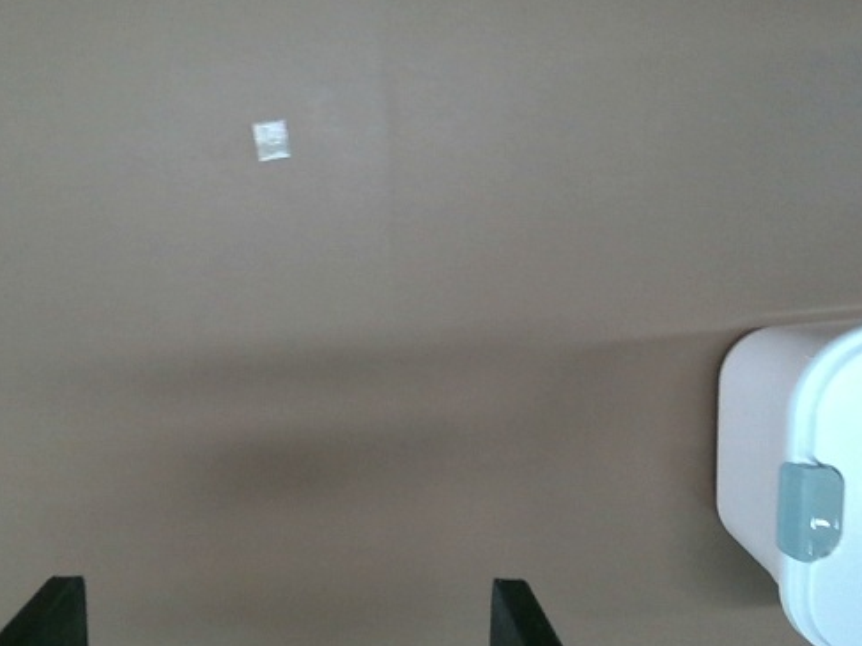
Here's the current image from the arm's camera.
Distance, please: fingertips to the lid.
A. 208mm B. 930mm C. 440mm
C.
